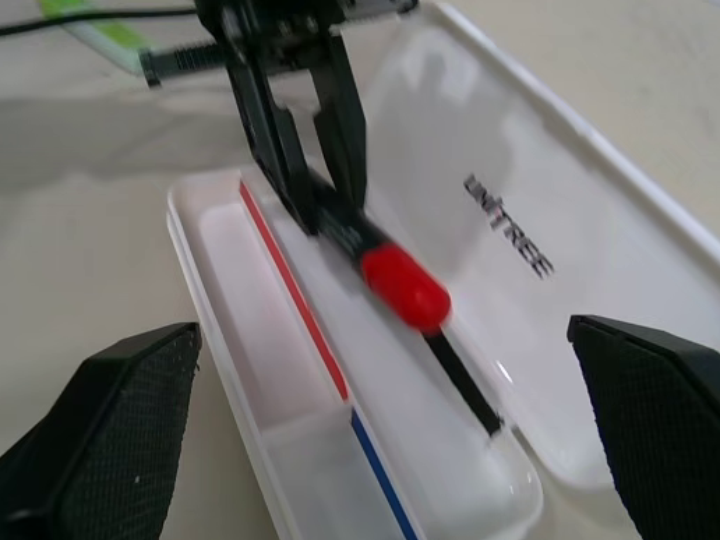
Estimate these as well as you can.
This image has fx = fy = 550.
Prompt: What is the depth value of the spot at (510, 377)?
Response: ~21.3 centimetres

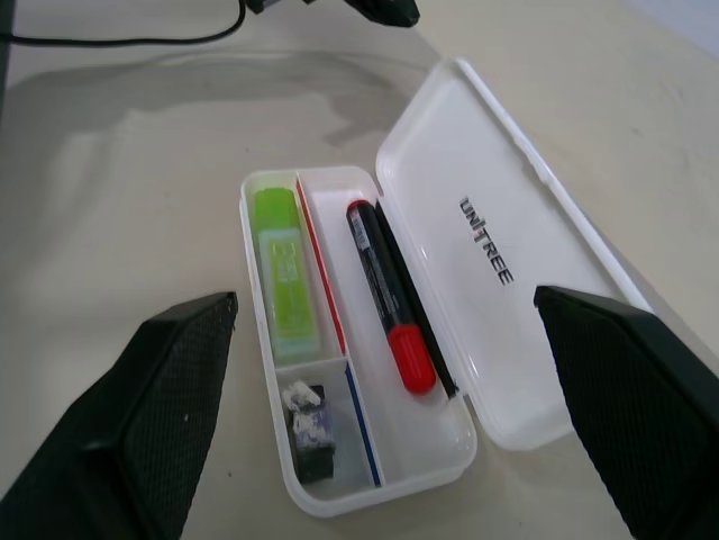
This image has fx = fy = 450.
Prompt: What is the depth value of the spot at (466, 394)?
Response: ~21.3 centimetres

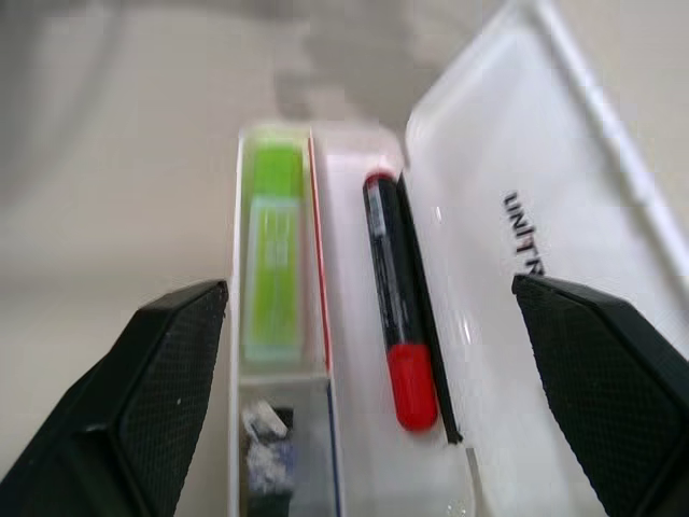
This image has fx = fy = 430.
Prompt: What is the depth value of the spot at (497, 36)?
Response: ~17.8 centimetres

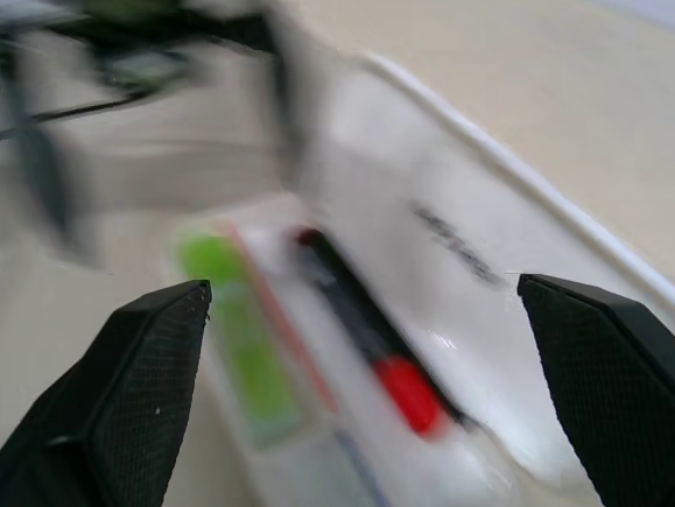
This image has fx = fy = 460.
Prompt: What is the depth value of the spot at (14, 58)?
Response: ~14.6 centimetres

